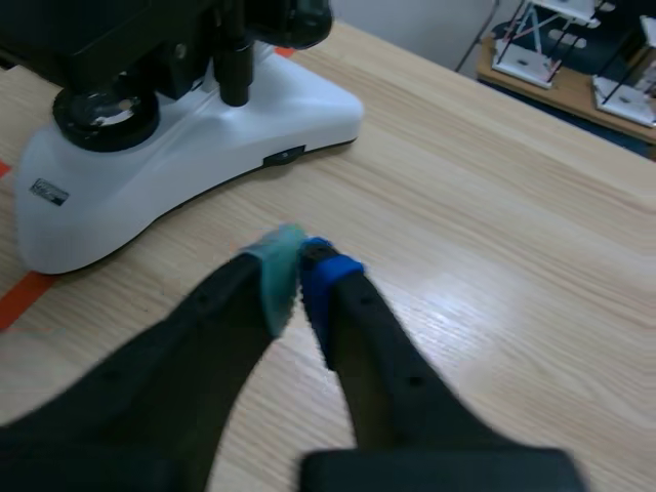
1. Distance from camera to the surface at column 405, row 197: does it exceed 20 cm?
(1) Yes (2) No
(1) Yes
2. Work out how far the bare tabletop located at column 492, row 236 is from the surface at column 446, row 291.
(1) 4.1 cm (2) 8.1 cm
(2) 8.1 cm
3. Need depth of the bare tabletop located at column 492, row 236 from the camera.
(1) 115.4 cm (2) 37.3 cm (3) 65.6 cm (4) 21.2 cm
(2) 37.3 cm
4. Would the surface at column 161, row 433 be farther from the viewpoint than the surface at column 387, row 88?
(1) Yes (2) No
(2) No
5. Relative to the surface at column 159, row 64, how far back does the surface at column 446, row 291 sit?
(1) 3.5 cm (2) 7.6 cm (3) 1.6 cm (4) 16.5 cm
(2) 7.6 cm
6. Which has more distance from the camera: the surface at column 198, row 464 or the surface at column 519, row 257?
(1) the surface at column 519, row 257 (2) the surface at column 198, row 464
(1) the surface at column 519, row 257
